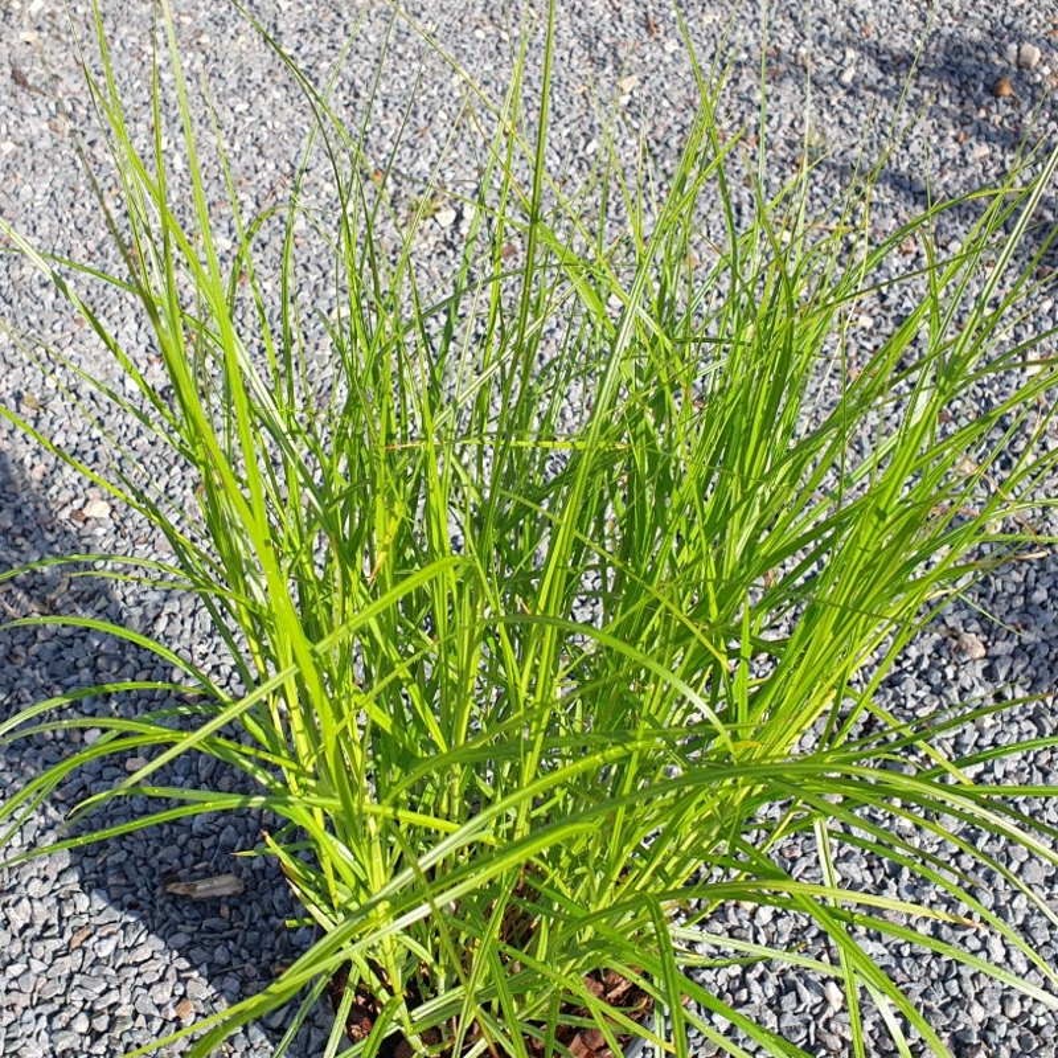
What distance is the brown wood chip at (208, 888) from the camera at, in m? about 1.28 metres
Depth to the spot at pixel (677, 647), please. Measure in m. about 1.01 metres
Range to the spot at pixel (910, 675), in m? about 1.43 metres
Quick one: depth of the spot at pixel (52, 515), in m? about 1.50 metres
